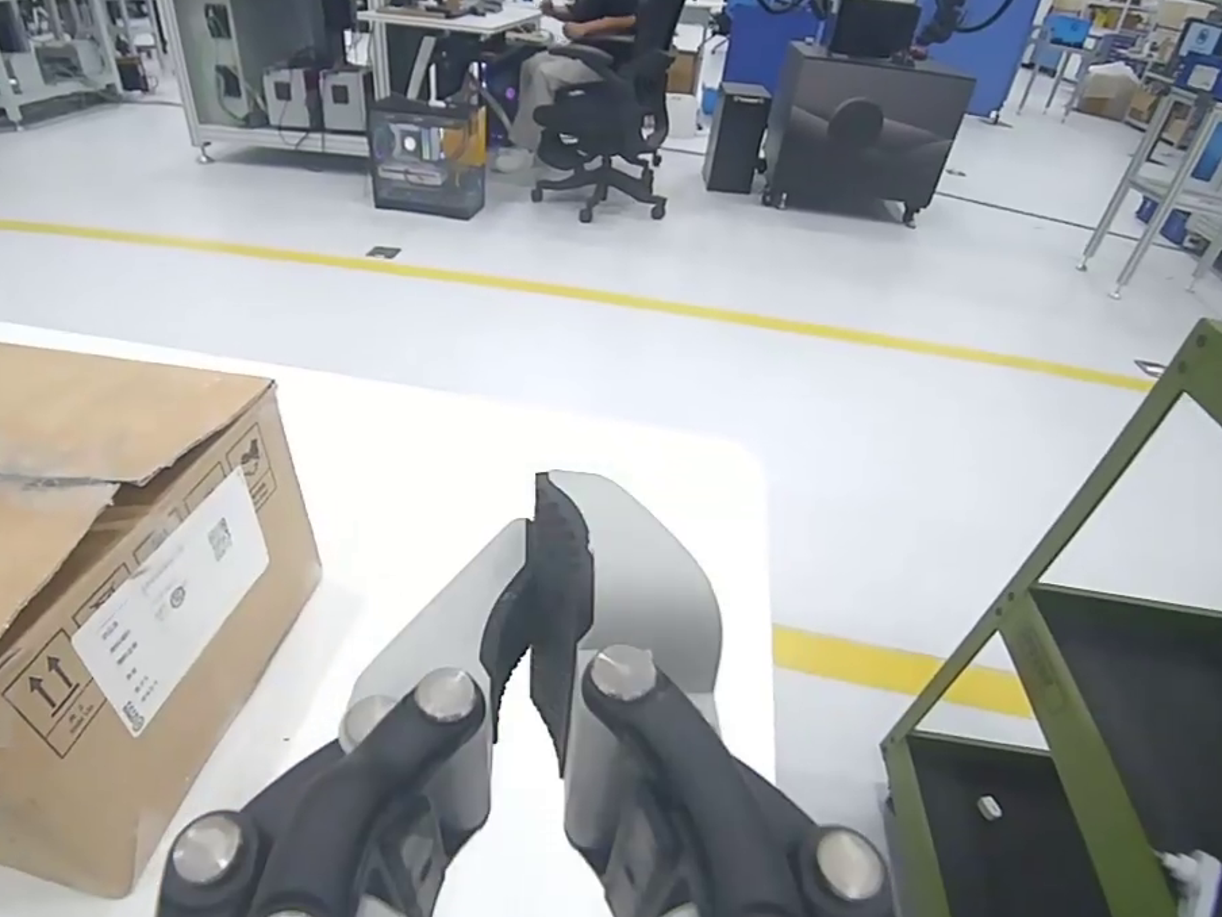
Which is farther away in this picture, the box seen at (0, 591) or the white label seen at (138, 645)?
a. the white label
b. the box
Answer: a
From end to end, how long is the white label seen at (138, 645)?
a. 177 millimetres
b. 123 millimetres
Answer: b
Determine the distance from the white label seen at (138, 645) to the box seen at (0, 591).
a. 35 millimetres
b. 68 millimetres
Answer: b
